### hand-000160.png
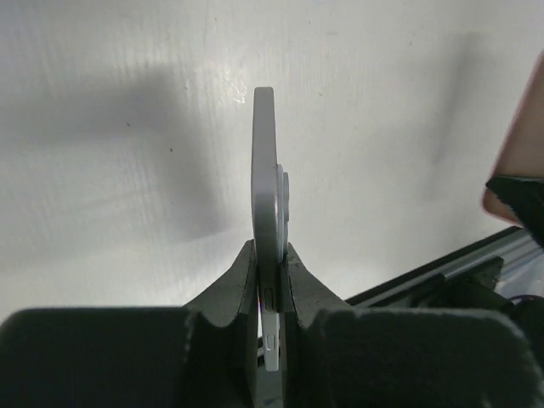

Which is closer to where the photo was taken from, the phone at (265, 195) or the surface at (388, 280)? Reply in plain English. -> I'd say the phone at (265, 195).
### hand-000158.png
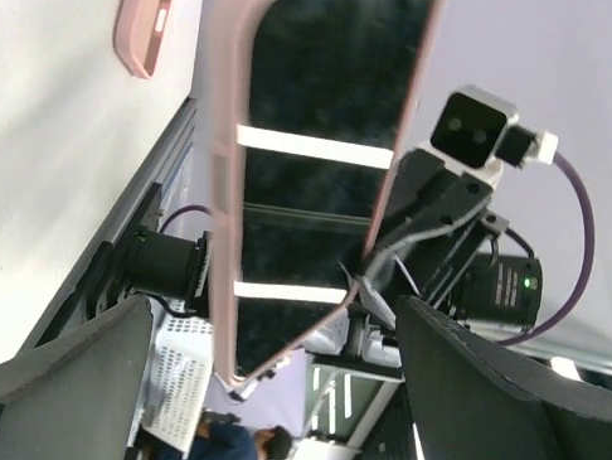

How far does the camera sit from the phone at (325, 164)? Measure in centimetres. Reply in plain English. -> The depth is 15.5 cm.
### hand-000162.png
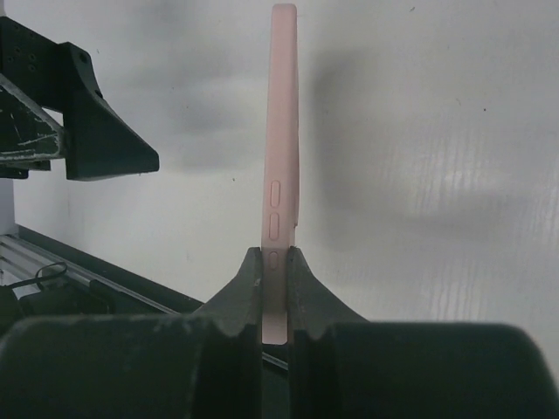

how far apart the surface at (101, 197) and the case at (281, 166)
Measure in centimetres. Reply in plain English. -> approx 39.0 cm
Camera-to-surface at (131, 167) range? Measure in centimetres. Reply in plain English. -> Its depth is about 23.6 cm.
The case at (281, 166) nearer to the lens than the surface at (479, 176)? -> yes
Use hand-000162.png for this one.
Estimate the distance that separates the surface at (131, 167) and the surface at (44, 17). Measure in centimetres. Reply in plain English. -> The distance is about 43.6 cm.
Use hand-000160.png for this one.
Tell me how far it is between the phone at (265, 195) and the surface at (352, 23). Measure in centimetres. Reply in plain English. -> I get 21.3 cm.
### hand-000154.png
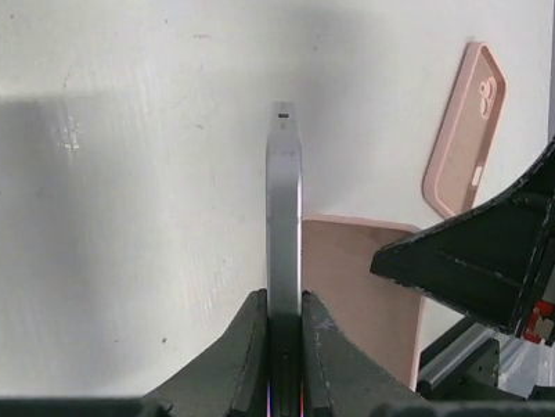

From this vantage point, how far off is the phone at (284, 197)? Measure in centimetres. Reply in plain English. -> The depth is 10.8 cm.
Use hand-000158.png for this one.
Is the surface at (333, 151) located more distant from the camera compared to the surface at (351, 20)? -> yes
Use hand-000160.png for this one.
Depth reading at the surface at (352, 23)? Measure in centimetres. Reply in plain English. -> Roughly 24.4 cm from the viewpoint.
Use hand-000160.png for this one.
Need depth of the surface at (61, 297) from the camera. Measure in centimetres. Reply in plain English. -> 21.9 cm, roughly.
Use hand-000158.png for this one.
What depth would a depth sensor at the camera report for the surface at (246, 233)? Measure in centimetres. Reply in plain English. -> The depth is 14.6 cm.
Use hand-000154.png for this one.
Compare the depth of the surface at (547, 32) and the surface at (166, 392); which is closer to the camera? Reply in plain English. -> Looks like the surface at (166, 392).
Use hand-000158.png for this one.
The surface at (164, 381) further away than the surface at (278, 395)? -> no
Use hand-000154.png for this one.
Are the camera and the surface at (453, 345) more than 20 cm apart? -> yes
